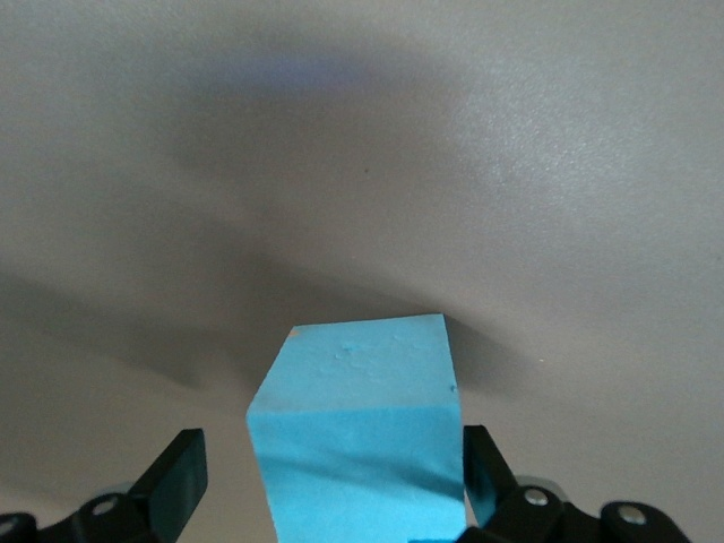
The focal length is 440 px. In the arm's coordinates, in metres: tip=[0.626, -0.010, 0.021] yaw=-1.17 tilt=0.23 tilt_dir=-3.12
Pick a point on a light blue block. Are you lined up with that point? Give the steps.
Light blue block: at (355, 424)
Where the gripper would land: (336, 432)
Gap right in the image ≈ 0.011 m
Gap up in the image ≈ 0.029 m
Image right, in the arm's axes = (cos(yaw), sin(yaw)) = (cos(-1.17), sin(-1.17)) = (0.390, -0.921)
Image up, in the arm's axes = (-sin(yaw), cos(yaw)) = (0.921, 0.390)
Move = gap right × image right + gap up × image up = 0.011 × (0.390, -0.921) + 0.029 × (0.921, 0.390) = (0.031, 0.001) m
New position = tip + move = (0.626, -0.010) + (0.031, 0.001) = (0.657, -0.009) m
Length of the move = √(0.031² + 0.001²) = 0.031 m
Lined up (within 0.02 m)? 0.031 ≥ 0.02, so no
